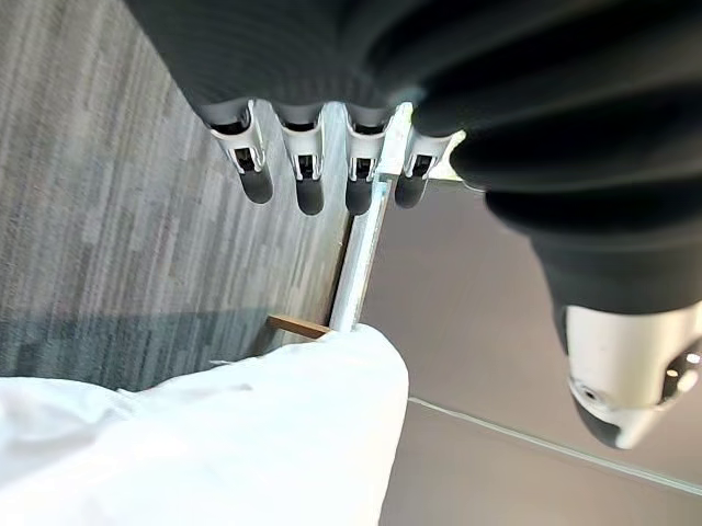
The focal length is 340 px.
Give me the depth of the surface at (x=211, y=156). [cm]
~86.8 cm
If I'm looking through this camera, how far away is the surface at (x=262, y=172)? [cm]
~14.9 cm
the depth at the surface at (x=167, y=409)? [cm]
~37.2 cm
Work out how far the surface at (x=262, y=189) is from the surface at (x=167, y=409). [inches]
~12.7 in
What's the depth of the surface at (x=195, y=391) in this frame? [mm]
~433 mm
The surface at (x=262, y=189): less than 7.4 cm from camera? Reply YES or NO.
NO
